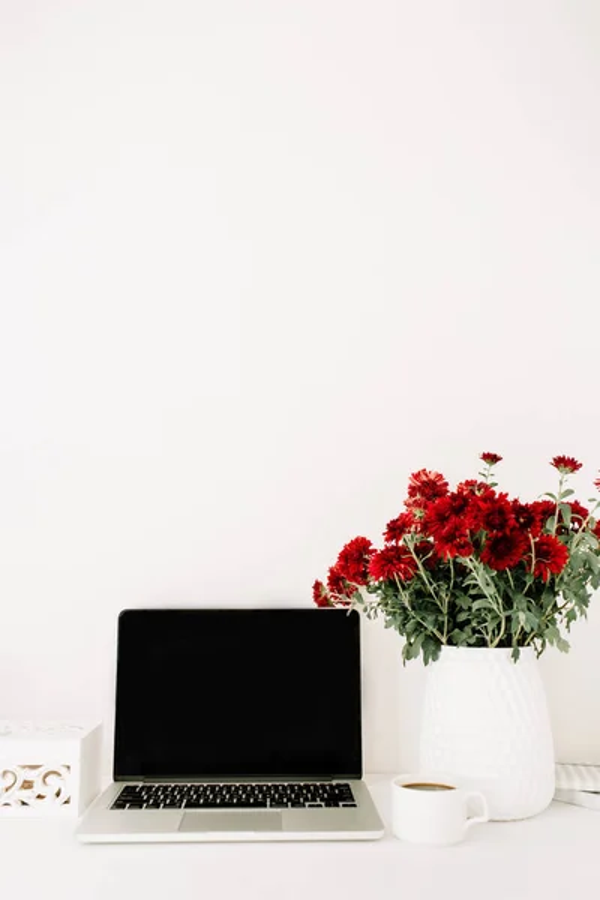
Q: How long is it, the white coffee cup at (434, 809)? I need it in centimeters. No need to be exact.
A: Probably 10 centimeters.
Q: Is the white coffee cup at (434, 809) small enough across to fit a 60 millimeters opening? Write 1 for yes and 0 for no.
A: 0
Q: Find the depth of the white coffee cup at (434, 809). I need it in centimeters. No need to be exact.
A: Maybe 136 centimeters.
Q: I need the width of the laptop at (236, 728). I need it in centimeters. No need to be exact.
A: Approximately 31 centimeters.
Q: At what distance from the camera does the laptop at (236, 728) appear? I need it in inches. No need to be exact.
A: Looks like 64 inches.
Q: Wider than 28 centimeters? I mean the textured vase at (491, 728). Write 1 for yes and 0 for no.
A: 0
